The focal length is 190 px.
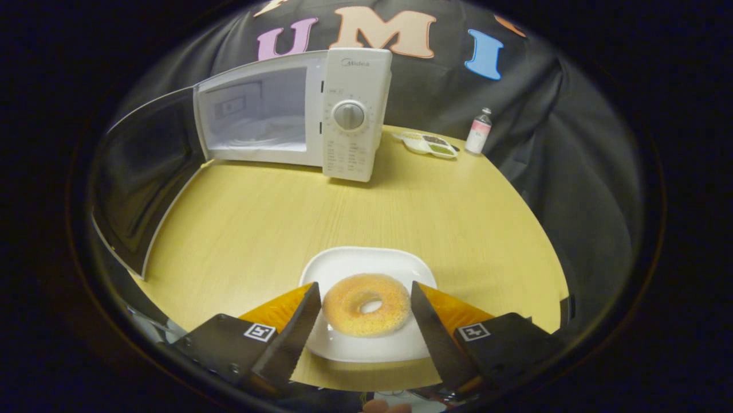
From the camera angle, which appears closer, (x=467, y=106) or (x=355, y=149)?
(x=355, y=149)

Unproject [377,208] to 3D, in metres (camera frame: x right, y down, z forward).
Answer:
(0.015, -0.003, 0.275)

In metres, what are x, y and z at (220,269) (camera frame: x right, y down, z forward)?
(-0.182, 0.083, 0.161)

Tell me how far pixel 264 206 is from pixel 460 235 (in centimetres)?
30.0

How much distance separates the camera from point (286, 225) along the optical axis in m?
0.231

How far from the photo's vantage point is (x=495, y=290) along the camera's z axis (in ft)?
0.584

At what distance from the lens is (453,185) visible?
0.347 m

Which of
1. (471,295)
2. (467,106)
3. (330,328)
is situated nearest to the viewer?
(330,328)

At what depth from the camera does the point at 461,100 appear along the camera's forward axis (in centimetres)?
49.1

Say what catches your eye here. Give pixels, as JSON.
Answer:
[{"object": "doughnut", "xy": [367, 304]}]

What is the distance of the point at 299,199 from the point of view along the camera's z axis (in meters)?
0.271

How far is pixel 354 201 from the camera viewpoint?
11.07 inches

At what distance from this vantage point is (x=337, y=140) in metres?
0.249

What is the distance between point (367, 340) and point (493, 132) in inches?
33.27

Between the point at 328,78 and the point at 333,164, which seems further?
the point at 333,164

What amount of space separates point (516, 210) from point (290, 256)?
447mm

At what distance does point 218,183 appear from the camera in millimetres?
278

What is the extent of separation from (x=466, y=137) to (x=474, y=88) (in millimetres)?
241
